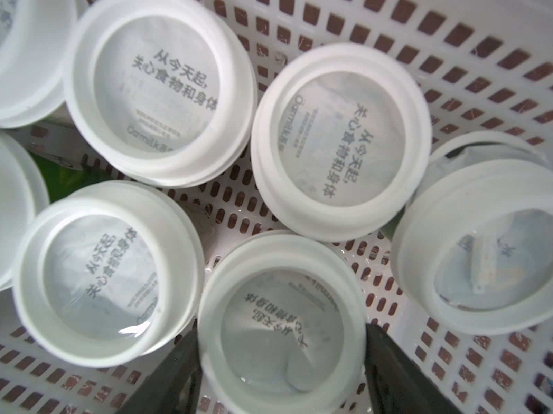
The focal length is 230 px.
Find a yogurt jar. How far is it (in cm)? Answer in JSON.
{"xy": [160, 85], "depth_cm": 9.4}
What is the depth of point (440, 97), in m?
0.106
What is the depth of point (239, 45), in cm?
9.1
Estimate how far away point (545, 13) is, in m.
0.069
